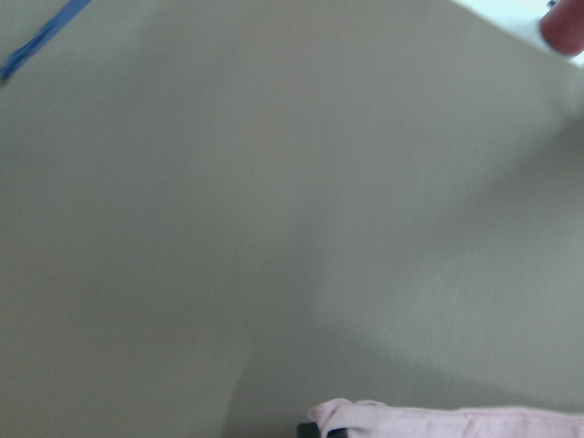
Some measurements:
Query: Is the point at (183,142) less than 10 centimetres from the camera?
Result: no
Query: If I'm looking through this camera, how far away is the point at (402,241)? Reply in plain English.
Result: 26.0 centimetres.
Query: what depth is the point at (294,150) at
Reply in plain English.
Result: 26.7 centimetres from the camera.
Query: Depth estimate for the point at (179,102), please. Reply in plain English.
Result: The point at (179,102) sits about 26.1 centimetres away.
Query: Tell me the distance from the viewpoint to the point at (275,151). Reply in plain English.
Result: Looks like 26.4 centimetres.
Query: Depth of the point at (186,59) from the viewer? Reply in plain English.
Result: The camera is 27.4 centimetres from the point at (186,59).
